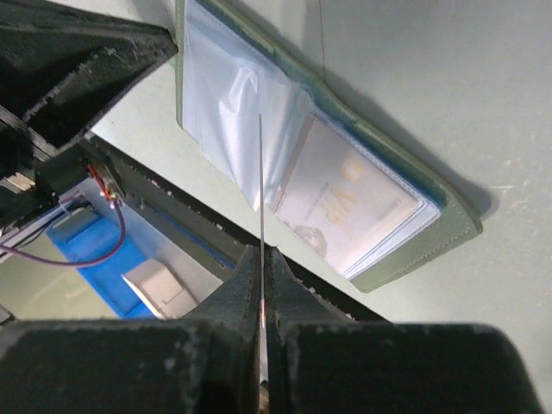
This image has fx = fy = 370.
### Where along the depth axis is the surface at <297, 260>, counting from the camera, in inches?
Close to 10.2 in.

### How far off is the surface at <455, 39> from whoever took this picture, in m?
It's 0.100 m away.

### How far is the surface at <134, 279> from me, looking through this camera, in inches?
It's 24.9 in away.

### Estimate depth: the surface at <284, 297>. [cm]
The depth is 9.1 cm.

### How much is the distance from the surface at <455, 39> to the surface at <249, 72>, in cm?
About 8.7 cm.

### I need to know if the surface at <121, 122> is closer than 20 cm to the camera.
no

